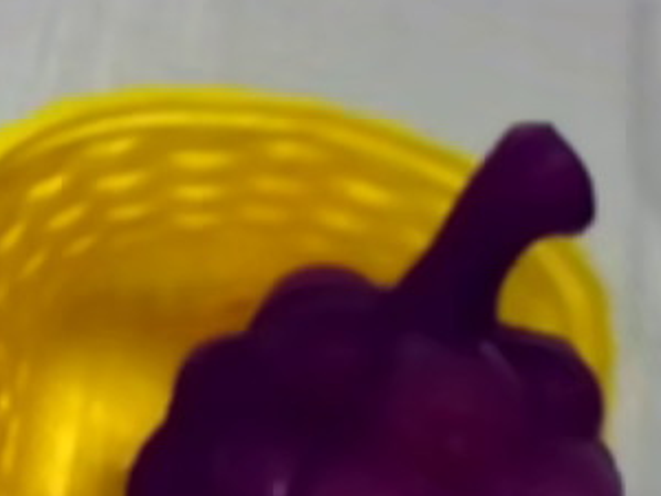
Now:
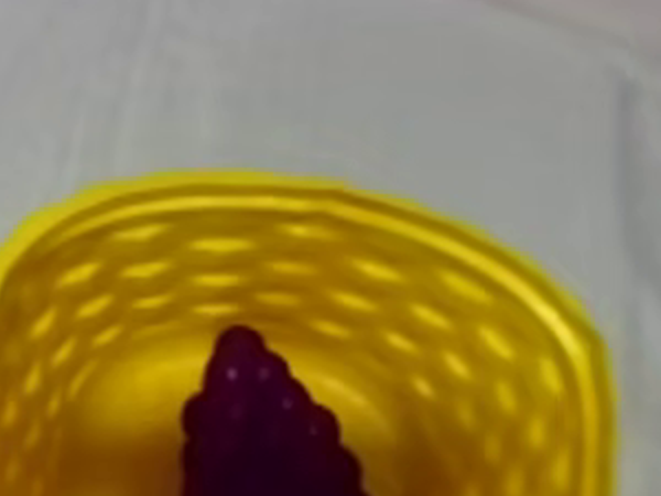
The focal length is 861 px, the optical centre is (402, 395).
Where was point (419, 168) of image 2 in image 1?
[423, 74]
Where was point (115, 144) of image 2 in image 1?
[102, 38]
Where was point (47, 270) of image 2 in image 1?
[13, 184]
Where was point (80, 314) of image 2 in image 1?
[51, 225]
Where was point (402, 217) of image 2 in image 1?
[395, 139]
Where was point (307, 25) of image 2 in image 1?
out of view
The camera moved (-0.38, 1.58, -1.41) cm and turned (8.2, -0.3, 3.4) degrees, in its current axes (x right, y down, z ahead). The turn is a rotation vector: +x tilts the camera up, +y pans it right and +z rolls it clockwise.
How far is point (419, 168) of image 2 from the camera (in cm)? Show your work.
In image 1: (423, 74)
Lens distortion: too large to triangulate
Depth: about 36.8 cm
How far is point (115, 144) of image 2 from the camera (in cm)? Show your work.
In image 1: (102, 38)
Lens distortion: too large to triangulate
Depth: about 33.1 cm
